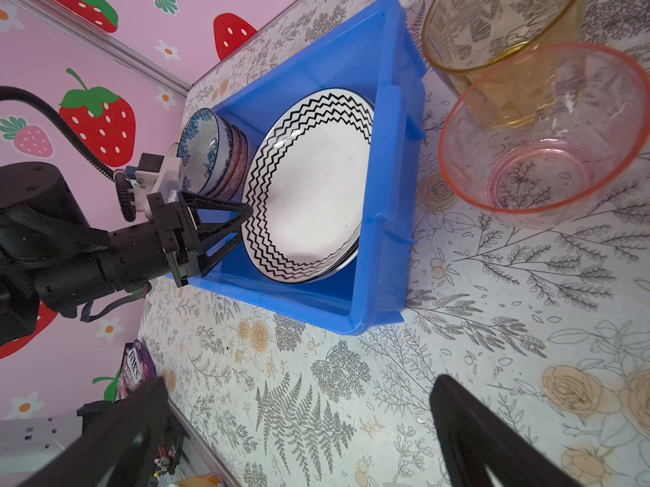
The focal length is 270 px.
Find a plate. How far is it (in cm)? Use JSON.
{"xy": [304, 188], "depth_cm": 34.9}
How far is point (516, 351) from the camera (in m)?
0.20
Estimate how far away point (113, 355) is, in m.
0.76
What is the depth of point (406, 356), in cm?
24.9
